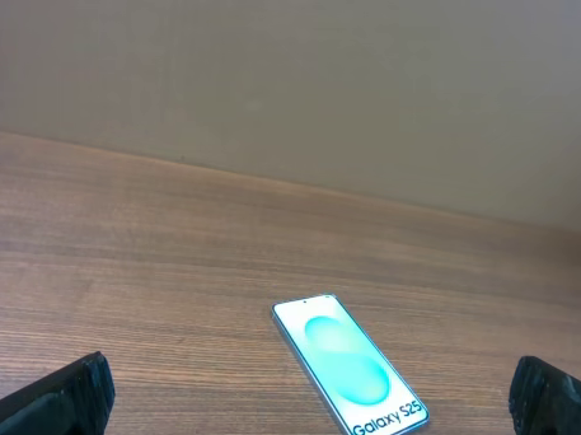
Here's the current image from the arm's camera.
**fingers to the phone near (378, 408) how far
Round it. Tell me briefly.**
The gap is 23 centimetres.

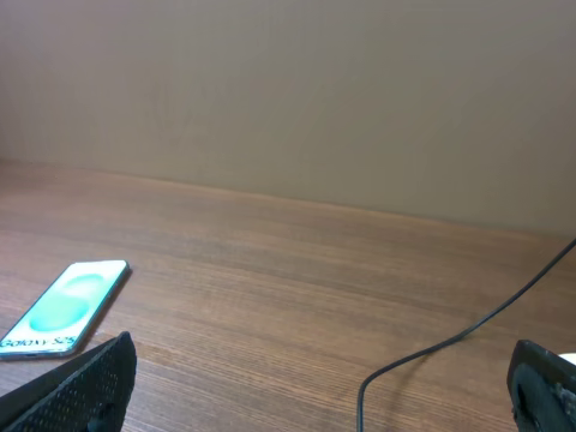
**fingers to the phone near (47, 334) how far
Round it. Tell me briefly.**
The gap is 36 centimetres.

